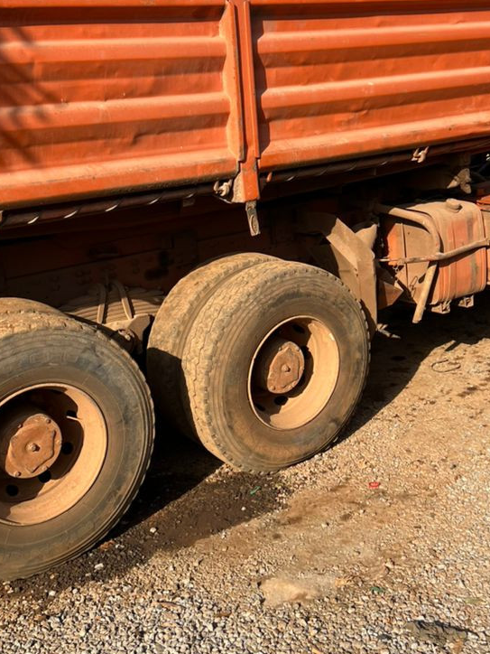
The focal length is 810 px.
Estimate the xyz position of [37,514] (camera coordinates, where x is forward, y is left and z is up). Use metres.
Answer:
(3.55, 0.86, -0.77)

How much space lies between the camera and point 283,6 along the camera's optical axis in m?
3.77

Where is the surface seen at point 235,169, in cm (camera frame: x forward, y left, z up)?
(380, 4, 74)

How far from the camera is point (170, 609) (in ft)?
10.7

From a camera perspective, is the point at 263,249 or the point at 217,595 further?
the point at 263,249

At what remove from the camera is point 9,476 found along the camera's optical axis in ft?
11.7

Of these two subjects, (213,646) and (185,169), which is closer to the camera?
(213,646)

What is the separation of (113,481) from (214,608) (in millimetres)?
720

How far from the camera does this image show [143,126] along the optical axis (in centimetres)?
352

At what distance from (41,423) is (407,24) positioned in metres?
2.74

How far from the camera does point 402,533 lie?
3.64 m

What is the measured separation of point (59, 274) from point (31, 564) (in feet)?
4.45

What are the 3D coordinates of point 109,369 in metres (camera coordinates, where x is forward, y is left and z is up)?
(3.52, 0.57, -0.17)

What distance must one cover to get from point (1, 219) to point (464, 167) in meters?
2.98

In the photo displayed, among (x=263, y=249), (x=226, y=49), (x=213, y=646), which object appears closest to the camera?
(x=213, y=646)

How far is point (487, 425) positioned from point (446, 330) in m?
1.71

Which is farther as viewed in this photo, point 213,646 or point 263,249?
point 263,249

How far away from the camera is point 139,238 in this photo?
4.29 m

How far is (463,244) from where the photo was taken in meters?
4.85

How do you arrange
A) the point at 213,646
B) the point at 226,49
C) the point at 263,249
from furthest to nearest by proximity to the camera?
the point at 263,249 → the point at 226,49 → the point at 213,646

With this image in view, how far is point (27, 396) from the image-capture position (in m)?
3.50

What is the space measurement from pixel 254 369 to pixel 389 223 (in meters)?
1.44

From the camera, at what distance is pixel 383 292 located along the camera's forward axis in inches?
192
